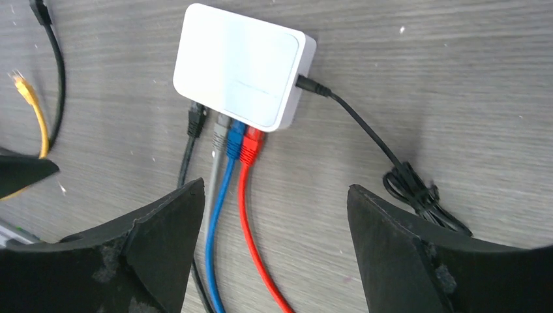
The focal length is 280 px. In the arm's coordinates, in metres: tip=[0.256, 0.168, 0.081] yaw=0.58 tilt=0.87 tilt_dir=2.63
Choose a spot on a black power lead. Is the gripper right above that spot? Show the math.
Black power lead: at (405, 187)
Going straight down, the gripper lands at: (318, 169)
Gap right in the picture ≈ 0.061 m
Gap up in the picture ≈ -0.004 m
Picture right, in the arm's axes = (cos(yaw), sin(yaw)) = (cos(0.58), sin(0.58)) = (0.836, 0.548)
Picture up, in the arm's axes = (-sin(yaw), cos(yaw)) = (-0.548, 0.836)
Move = gap right · picture right + gap up · picture up = 0.061 · (0.836, 0.548) + (-0.004) · (-0.548, 0.836) = (0.053, 0.030) m
Target = tip + move = (0.256, 0.168) + (0.053, 0.030) = (0.309, 0.198) m
Length of the move = √(0.053² + 0.030²) = 0.061 m
Lined up (within 0.02 m)? 0.061 ≥ 0.02, so no
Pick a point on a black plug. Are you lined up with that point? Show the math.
Black plug: at (41, 14)
Going straight down, the gripper lands at: (318, 169)
Gap right in the picture ≈ -0.329 m
Gap up in the picture ≈ 0.153 m
Picture right, in the arm's axes = (cos(yaw), sin(yaw)) = (cos(0.58), sin(0.58)) = (0.836, 0.548)
Picture up, in the arm's axes = (-sin(yaw), cos(yaw)) = (-0.548, 0.836)
Move = gap right · picture right + gap up · picture up = -0.329 · (0.836, 0.548) + 0.153 · (-0.548, 0.836) = (-0.359, -0.052) m
Target = tip + move = (0.256, 0.168) + (-0.359, -0.052) = (-0.103, 0.116) m
Length of the move = √((-0.359)² + (-0.052)²) = 0.363 m
Lined up (within 0.02 m)? 0.363 ≥ 0.02, so no
